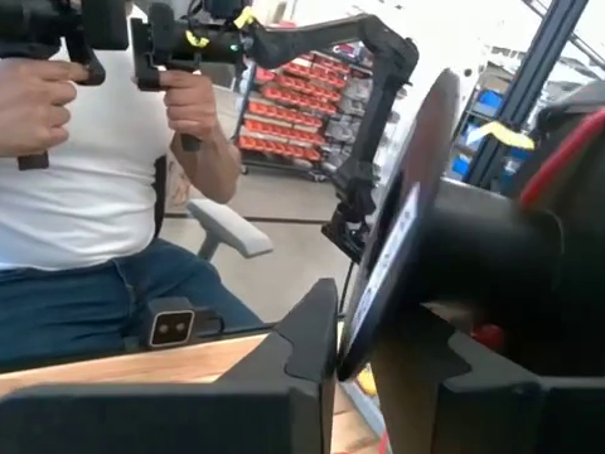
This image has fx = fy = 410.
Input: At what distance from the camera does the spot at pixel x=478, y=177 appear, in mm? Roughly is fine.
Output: 614 millimeters
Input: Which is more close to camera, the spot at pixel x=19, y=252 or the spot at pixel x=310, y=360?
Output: The spot at pixel x=310, y=360
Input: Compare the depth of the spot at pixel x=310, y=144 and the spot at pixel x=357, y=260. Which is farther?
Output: The spot at pixel x=310, y=144
